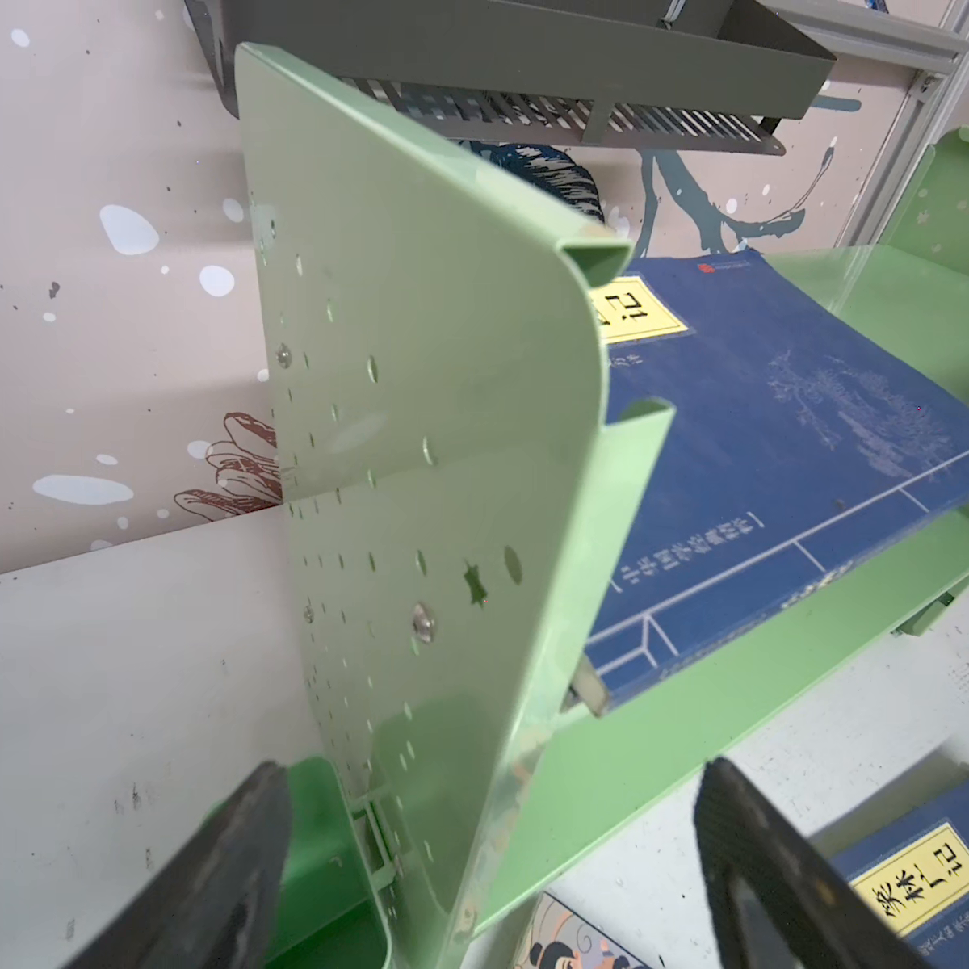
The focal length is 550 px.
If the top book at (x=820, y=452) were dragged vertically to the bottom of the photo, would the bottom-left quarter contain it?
No.
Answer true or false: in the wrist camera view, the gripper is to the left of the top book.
True.
